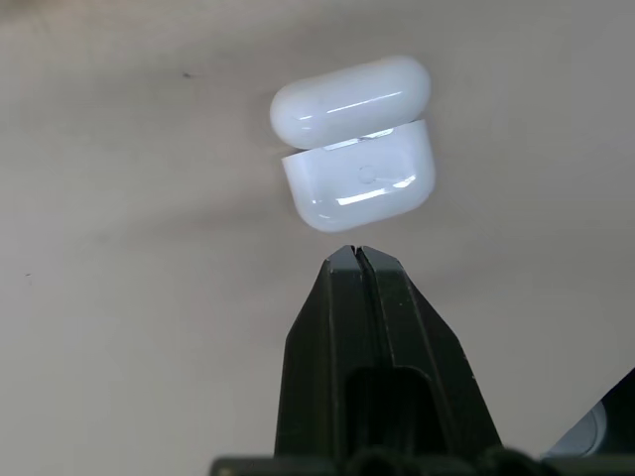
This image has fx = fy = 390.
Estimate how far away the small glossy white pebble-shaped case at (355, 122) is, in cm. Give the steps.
Actual span: about 4.8 cm
Opposite edges: (342, 69), (381, 218)
Span in pixels = sqrt((381 - 342)^2 + (218 - 69)^2) = 154 px
Depth = focal length * actual span / span in pixels = 390 * 4.8 / 154 = 12.2 cm
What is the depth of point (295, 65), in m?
0.136
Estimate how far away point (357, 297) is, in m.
0.073
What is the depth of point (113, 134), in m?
0.135
